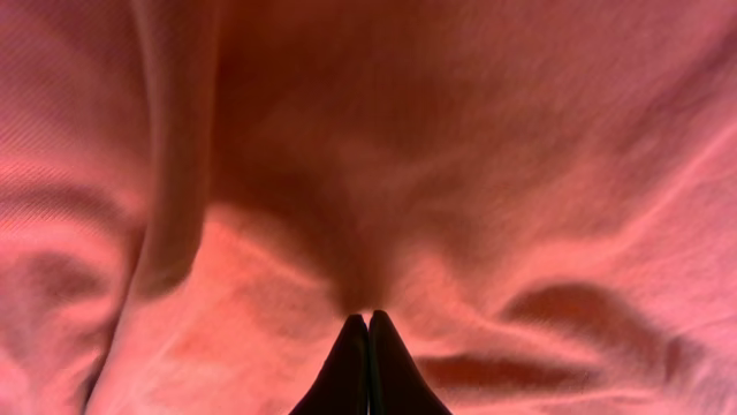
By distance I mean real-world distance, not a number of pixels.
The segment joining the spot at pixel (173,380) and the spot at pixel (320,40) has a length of 12 centimetres.
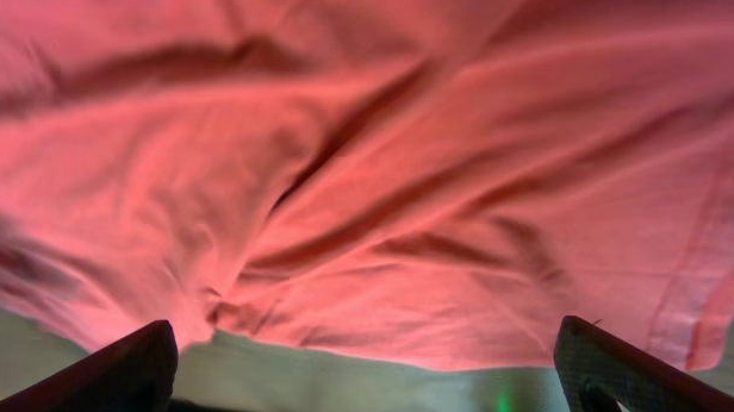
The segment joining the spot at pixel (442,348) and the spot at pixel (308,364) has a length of 14 centimetres.
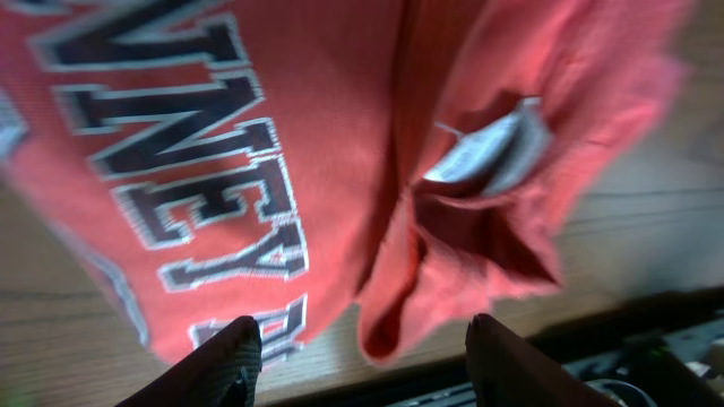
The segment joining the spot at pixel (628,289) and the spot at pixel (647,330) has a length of 4 centimetres.
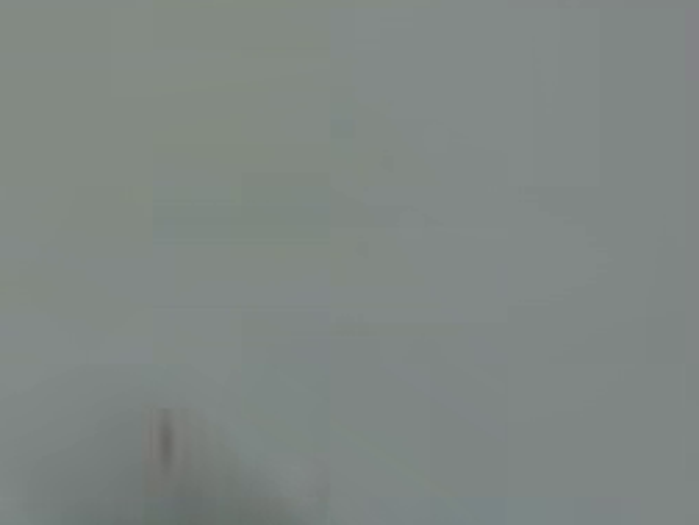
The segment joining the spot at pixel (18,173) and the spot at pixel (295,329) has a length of 10 centimetres.
